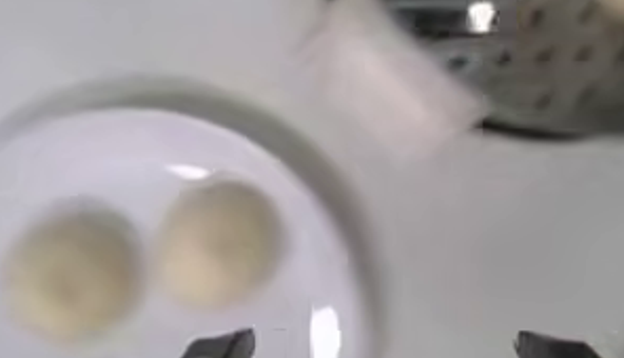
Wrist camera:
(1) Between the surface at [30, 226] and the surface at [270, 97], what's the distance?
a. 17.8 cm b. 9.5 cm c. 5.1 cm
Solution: a
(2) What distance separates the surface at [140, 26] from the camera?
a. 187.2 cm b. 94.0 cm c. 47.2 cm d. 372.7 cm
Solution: c
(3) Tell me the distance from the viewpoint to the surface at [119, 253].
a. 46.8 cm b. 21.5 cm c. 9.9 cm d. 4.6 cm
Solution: a
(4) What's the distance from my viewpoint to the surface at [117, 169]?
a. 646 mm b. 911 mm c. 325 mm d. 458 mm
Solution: d
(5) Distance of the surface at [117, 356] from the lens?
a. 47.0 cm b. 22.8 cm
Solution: a
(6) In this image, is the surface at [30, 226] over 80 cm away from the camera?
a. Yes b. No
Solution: b
